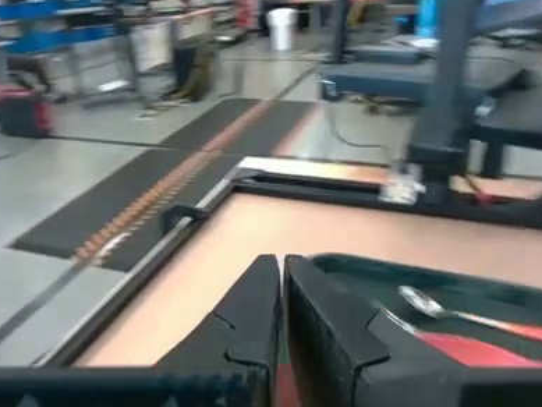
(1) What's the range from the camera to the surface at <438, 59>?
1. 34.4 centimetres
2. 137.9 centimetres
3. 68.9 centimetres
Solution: 3
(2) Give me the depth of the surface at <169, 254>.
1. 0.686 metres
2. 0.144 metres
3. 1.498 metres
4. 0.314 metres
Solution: 1
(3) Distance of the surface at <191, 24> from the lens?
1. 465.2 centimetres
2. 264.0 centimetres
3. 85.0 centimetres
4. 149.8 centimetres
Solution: 1
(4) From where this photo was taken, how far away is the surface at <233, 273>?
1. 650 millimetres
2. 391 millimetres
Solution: 1
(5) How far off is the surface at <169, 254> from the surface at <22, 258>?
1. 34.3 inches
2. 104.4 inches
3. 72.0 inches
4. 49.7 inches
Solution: 3
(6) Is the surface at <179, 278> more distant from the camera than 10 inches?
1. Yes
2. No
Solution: 1
